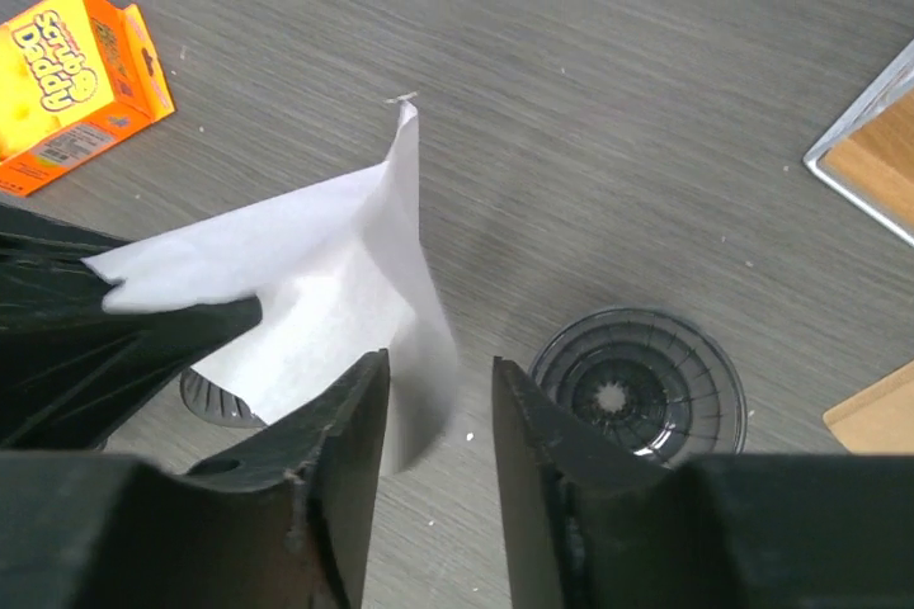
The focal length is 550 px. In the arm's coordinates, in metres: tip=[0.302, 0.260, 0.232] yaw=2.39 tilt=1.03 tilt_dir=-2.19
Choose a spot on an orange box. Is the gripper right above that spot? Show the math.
Orange box: pixel (55, 83)
Where the gripper would land: (513, 377)
Offset right in the image ≈ -0.326 m
Offset up in the image ≈ 0.211 m
Image right, in the arm's axes = (cos(yaw), sin(yaw)) = (cos(2.39), sin(2.39)) = (-0.731, 0.683)
Image up, in the arm's axes = (-sin(yaw), cos(yaw)) = (-0.683, -0.731)
Move = offset right × image right + offset up × image up = -0.326 × (-0.731, 0.683) + 0.211 × (-0.683, -0.731) = (0.094, -0.377) m
Goal = tip + move = (0.302, 0.260) + (0.094, -0.377) = (0.396, -0.117) m
Distance to move = √(0.094² + (-0.377)²) = 0.389 m
Lined up (within 0.02 m)? 0.389 ≥ 0.02, so no
